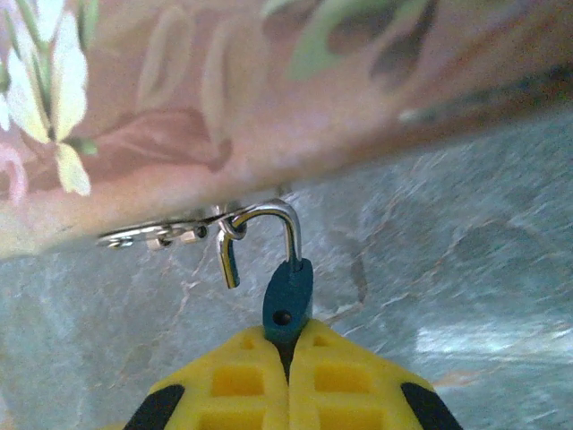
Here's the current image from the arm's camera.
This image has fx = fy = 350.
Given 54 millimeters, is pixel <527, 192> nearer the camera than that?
Nope.
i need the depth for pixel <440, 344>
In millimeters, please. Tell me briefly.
Close to 116 millimeters.
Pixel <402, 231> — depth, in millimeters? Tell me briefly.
Close to 114 millimeters.
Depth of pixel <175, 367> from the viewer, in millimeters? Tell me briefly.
It's 208 millimeters away.
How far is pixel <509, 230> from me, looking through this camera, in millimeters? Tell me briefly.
Maybe 97 millimeters.
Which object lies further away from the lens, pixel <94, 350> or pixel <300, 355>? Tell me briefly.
It would be pixel <94, 350>.
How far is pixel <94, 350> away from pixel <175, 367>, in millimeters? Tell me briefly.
99 millimeters or so.
